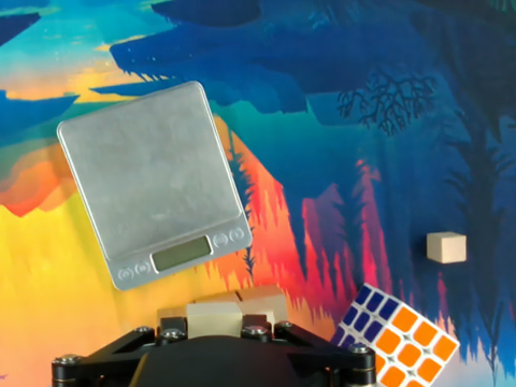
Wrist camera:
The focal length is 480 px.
<question>Compared with the small pale wooden block near 445,243, is the silver scale near 142,146 the object that calls for a narrower grip from the robot hand?</question>
<answer>no</answer>
<question>If a sorter got both items wrong, which would it have put in the 'large' bin: the small pale wooden block near 445,243 or the silver scale near 142,146?</question>
<answer>the small pale wooden block</answer>
